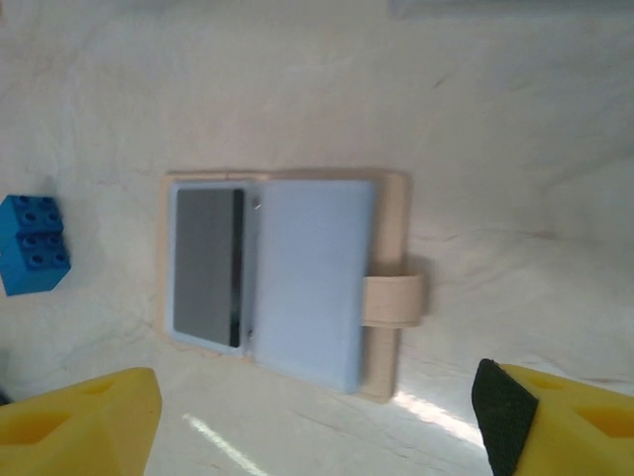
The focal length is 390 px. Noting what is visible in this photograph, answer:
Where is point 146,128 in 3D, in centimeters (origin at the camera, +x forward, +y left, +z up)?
(25.7, 11.0, 7.4)

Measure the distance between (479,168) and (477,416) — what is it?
99 millimetres

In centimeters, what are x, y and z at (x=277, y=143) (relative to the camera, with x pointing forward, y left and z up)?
(20.4, 1.8, 5.0)

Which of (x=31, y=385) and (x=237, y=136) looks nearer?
(x=237, y=136)

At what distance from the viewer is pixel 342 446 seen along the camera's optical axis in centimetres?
19.0

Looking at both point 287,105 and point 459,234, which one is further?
point 287,105

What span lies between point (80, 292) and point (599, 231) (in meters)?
0.331

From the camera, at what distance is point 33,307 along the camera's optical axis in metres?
0.342

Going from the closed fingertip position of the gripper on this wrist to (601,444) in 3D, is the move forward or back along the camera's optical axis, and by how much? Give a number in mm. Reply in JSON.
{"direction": "back", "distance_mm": 36}

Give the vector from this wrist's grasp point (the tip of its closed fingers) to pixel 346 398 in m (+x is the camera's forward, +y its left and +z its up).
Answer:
(0.096, -0.015, -0.042)

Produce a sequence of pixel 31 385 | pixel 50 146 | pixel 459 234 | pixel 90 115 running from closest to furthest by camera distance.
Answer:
pixel 459 234 < pixel 90 115 < pixel 50 146 < pixel 31 385

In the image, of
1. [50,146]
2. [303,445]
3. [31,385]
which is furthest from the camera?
[31,385]

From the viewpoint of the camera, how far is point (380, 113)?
0.175m

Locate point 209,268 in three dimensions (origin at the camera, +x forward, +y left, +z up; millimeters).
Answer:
(216, 57, -16)

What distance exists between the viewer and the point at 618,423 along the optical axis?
6.8 centimetres

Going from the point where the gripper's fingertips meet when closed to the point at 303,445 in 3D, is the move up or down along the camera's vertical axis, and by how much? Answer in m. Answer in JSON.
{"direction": "down", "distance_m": 0.072}

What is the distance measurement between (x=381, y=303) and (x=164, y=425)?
0.183 meters

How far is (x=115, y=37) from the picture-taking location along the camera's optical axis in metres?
0.271

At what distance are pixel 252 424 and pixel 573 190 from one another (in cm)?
19.4

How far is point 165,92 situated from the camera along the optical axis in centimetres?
24.6

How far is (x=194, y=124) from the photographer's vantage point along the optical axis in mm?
234

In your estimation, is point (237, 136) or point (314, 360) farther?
point (237, 136)

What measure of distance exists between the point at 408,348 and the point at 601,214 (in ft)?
0.294

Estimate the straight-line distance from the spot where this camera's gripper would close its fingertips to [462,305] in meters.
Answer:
0.090

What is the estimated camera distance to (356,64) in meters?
0.180

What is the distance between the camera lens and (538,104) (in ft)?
0.472

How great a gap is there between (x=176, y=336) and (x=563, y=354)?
19.9cm
